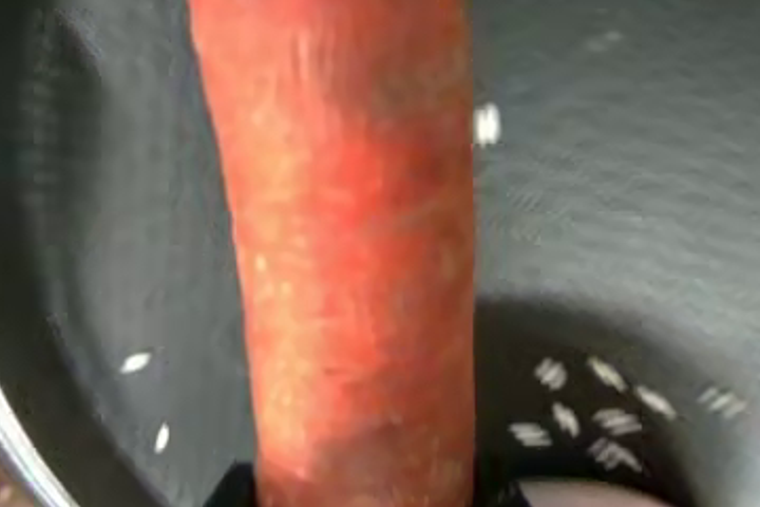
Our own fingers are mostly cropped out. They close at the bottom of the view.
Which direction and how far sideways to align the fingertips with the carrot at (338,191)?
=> Left by 2 mm.
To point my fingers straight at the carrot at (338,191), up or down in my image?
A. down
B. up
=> B
